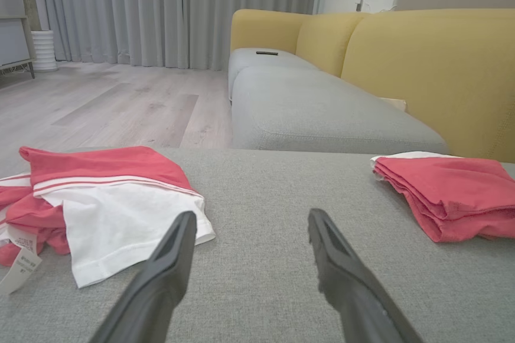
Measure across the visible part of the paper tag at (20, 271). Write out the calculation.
Physical span ~ 3.5 cm
Endpoints: (6, 293), (32, 253)
Apparent span = sqrt((32 - 6)**2 + (293 - 253)**2) = 48 px
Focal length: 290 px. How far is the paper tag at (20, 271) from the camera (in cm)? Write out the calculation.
Distance from the camera = focal length * physical span / apparent span = 290 * 3.5 / 48 = 21.1 cm
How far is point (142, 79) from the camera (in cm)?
281.2
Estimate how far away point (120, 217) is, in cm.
25.3
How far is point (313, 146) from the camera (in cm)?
71.9
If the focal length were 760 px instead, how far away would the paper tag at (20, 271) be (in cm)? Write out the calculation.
Distance from the camera = focal length * physical span / apparent span = 760 * 3.5 / 48 = 55.4 cm
